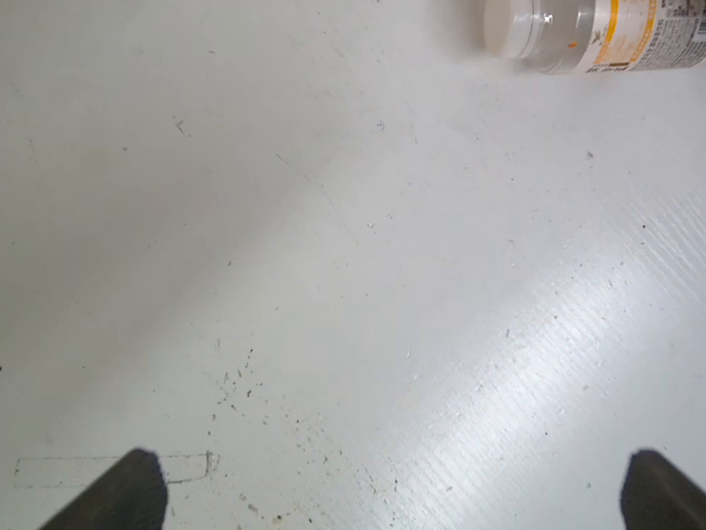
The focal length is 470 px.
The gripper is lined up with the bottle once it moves 10.7 centimeters right and 6.4 centimeters up.
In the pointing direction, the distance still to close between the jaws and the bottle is 19.1 centimeters.
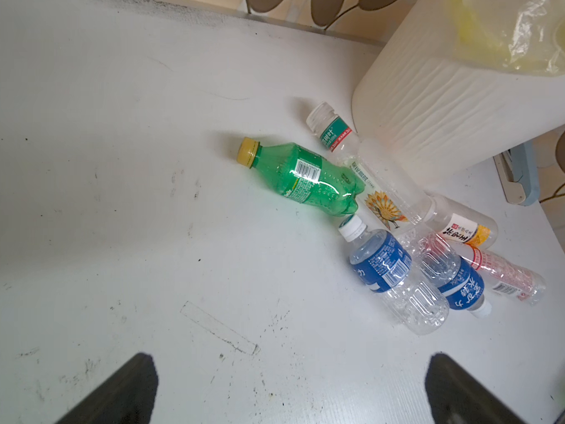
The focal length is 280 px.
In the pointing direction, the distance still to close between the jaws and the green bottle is 23.9 centimeters.
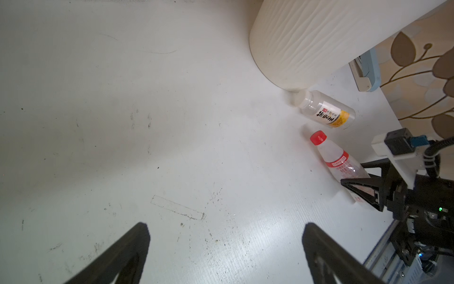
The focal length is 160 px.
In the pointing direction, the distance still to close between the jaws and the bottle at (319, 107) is 28.7 centimeters.
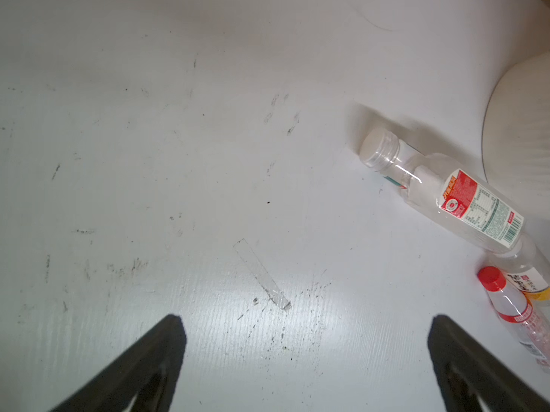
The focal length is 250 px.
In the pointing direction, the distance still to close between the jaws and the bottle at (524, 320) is 17.6 centimeters.
